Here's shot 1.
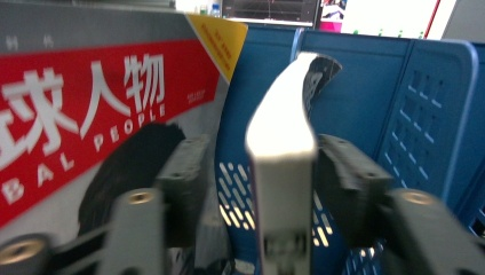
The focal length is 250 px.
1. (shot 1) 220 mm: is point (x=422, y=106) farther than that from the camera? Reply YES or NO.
NO
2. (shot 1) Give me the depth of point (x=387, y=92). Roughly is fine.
Roughly 199 mm
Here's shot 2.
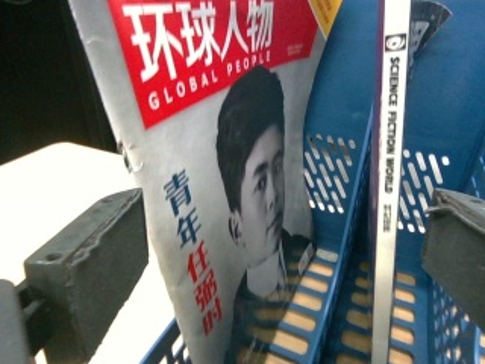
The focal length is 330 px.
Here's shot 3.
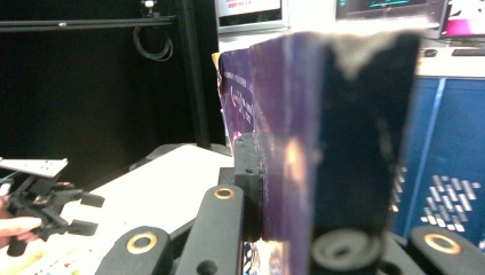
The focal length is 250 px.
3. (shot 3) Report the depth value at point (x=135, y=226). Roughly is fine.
Roughly 505 mm
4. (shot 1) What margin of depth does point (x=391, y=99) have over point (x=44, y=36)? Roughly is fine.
Roughly 116 mm
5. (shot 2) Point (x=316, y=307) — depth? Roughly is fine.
Roughly 310 mm
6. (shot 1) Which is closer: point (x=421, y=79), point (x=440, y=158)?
Point (x=440, y=158)
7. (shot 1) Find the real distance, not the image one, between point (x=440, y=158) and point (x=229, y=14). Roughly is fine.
Roughly 1739 mm
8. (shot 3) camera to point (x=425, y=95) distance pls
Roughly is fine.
Roughly 328 mm
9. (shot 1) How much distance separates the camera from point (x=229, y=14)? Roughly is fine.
Roughly 1645 mm
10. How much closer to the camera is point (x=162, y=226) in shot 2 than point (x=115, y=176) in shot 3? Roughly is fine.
1494 mm
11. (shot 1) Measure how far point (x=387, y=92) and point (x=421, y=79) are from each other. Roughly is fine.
Roughly 38 mm
